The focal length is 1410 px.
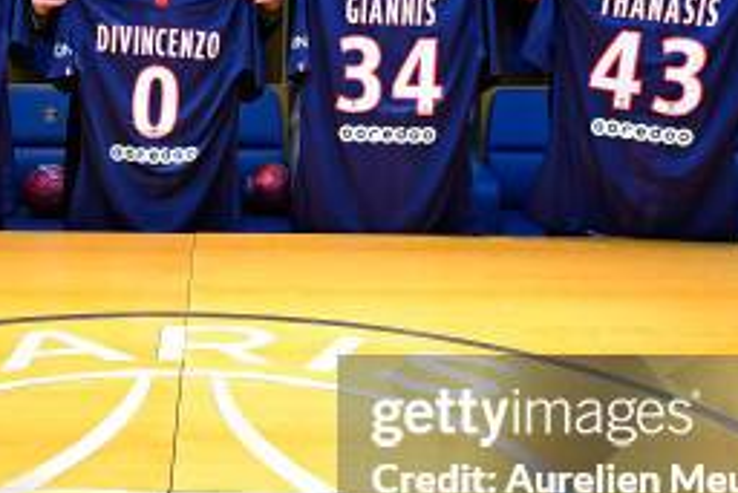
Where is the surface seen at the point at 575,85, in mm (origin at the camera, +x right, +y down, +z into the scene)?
(485, -386, 3463)

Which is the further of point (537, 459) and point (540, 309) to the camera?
point (540, 309)

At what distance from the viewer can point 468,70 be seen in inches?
137

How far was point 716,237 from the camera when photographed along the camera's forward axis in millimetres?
3464

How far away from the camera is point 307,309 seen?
2.28 metres

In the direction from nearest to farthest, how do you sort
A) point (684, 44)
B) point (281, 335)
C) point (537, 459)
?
point (537, 459)
point (281, 335)
point (684, 44)

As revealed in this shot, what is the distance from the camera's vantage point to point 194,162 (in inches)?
136

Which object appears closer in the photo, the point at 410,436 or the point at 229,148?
the point at 410,436

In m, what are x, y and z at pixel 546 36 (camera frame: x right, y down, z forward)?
(0.42, -0.50, 3.44)

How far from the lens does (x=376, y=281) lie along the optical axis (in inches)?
99.2

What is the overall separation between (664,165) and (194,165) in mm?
1121

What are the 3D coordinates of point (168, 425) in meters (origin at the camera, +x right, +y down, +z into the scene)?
(-0.24, 0.21, 1.68)

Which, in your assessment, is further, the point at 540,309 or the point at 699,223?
the point at 699,223

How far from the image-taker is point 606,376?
196 centimetres

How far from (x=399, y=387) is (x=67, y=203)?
5.92ft

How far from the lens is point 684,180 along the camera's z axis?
3460 millimetres

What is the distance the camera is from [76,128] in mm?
3461

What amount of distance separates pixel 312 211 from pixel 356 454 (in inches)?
75.8

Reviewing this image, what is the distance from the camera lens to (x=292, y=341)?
2.09 metres

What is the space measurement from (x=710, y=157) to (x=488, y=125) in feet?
6.85

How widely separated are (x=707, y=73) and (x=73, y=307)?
183 cm

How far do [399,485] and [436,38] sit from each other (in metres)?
2.07

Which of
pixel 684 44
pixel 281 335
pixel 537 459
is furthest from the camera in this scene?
pixel 684 44
